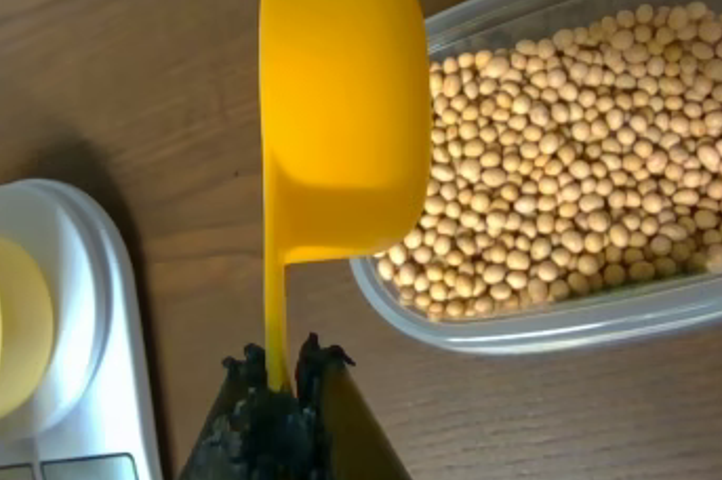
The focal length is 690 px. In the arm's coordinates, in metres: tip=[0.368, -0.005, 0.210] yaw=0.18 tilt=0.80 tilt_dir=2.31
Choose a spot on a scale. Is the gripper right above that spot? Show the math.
Scale: pixel (59, 466)
Where the gripper would land: (524, 358)
Offset right in the picture ≈ -0.240 m
Offset up in the picture ≈ -0.062 m
Picture right, in the arm's axes = (cos(yaw), sin(yaw)) = (cos(0.18), sin(0.18)) = (0.984, 0.179)
Picture up, in the arm's axes = (-sin(yaw), cos(yaw)) = (-0.179, 0.984)
Move = offset right · picture right + offset up · picture up = -0.240 · (0.984, 0.179) + (-0.062) · (-0.179, 0.984) = (-0.225, -0.104) m
Target = tip + move = (0.368, -0.005) + (-0.225, -0.104) = (0.143, -0.109) m
Length of the move = √((-0.225)² + (-0.104)²) = 0.248 m
Lined up (within 0.02 m)? 0.248 ≥ 0.02, so no
